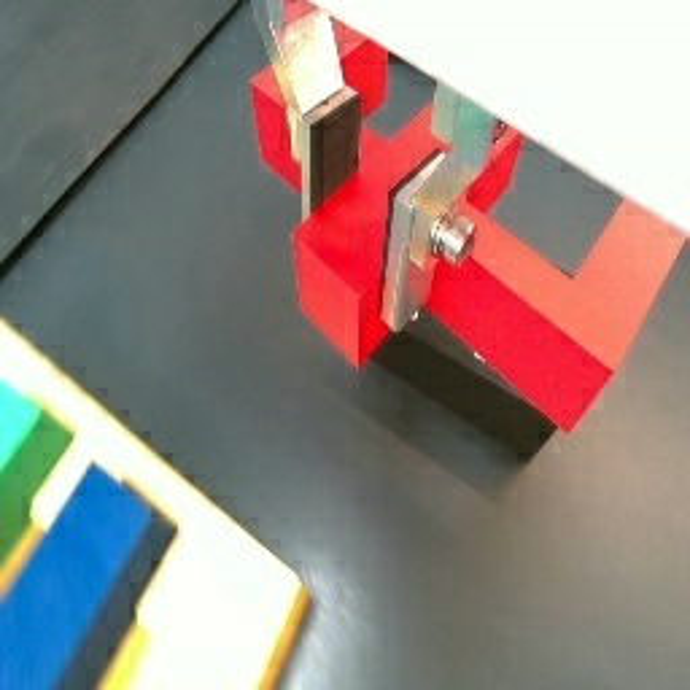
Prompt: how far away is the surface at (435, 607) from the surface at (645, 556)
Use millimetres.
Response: Roughly 122 millimetres in a straight line.

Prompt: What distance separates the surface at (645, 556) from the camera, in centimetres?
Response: I'd say 23.7 centimetres.

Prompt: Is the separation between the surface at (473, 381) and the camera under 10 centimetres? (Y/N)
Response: N

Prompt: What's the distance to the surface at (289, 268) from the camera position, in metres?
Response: Close to 0.325 metres.

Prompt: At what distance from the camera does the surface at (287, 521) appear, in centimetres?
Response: I'd estimate 25.4 centimetres.

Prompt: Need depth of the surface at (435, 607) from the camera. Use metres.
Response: 0.233 metres or so.

